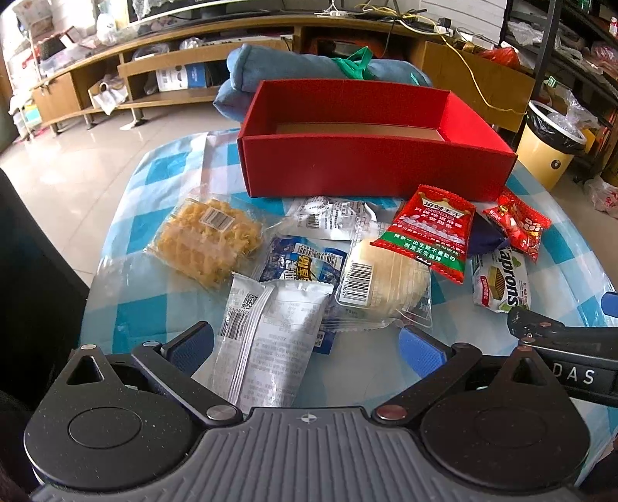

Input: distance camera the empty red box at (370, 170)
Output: 10.0 inches
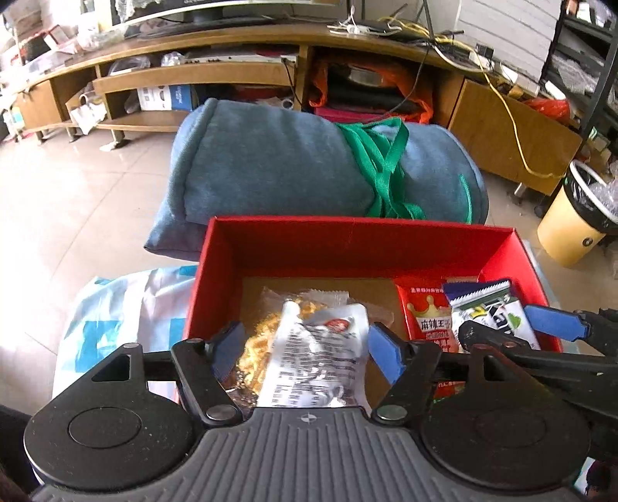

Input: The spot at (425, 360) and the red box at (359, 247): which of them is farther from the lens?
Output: the red box at (359, 247)
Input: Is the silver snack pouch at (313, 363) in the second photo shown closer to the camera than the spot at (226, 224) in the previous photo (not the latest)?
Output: yes
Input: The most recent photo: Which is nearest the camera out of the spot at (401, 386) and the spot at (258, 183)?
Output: the spot at (401, 386)
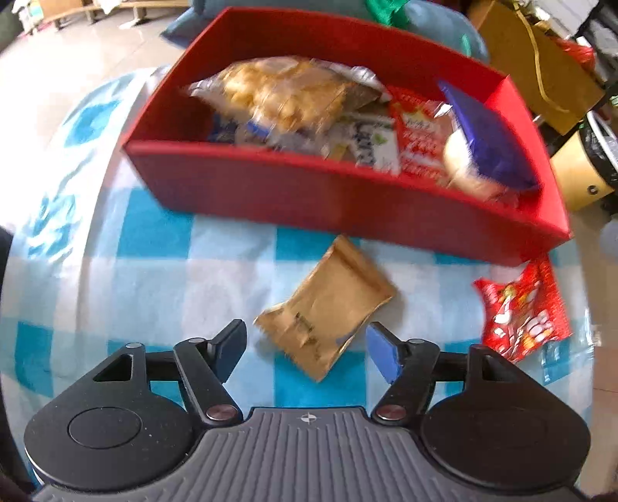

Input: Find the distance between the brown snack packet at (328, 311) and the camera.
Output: 6.0 inches
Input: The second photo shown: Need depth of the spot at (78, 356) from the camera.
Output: 7.8 inches
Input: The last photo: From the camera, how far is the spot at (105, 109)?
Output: 7.8 inches
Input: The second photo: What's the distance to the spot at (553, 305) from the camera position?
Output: 9.8 inches
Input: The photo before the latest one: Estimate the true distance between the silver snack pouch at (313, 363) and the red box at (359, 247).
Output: 4.5 inches
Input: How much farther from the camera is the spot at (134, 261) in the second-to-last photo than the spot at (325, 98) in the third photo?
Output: 16.8 inches
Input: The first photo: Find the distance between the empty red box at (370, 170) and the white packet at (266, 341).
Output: 7.0 inches
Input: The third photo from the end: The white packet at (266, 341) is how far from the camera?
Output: 6.4 inches
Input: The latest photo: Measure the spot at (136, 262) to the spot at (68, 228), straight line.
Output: 3.0 inches
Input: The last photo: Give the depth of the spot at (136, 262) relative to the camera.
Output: 6.4 inches
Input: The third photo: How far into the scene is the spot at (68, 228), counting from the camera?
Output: 6.4 inches
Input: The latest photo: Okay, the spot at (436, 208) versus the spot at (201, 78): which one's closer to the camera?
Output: the spot at (436, 208)
